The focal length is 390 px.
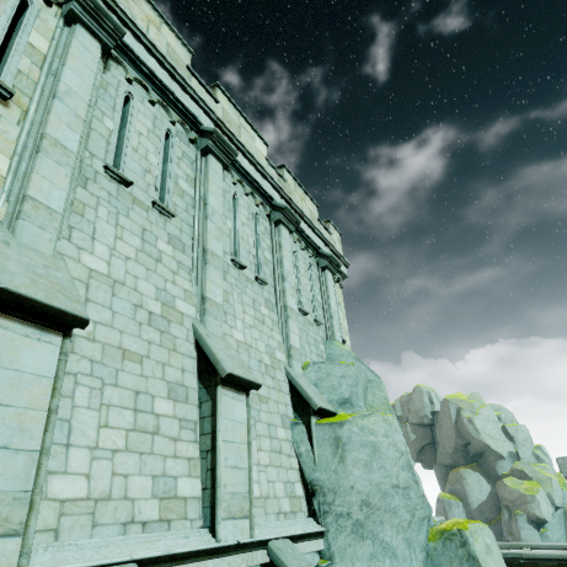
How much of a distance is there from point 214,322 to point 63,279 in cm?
321

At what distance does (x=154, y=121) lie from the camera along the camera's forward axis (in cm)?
809

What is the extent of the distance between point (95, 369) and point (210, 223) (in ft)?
14.2

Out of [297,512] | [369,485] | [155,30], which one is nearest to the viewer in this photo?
[297,512]

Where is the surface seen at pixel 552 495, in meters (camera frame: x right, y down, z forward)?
(25.65, 20.38, 38.73)

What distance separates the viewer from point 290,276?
11.1 metres

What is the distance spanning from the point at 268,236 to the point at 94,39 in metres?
5.99

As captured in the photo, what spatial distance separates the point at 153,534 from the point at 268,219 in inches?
343

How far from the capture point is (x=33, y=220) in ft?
15.3

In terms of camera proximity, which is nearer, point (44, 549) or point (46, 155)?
point (44, 549)

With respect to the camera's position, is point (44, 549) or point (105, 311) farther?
point (105, 311)

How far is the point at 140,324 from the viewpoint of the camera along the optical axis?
5728 millimetres

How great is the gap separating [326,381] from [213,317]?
411cm

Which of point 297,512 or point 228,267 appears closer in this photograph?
point 297,512

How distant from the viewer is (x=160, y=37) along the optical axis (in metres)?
9.02

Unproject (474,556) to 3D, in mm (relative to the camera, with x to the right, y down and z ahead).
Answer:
(3740, 5408, 7789)

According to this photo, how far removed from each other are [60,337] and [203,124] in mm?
6901

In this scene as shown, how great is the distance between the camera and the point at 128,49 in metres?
7.75

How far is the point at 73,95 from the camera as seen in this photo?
5.96 metres

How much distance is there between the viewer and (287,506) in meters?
7.14

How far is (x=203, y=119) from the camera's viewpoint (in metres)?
9.52

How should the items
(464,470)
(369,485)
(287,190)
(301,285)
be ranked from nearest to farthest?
(369,485), (301,285), (287,190), (464,470)

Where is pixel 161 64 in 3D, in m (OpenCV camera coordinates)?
(-2.64, -4.68, 8.56)
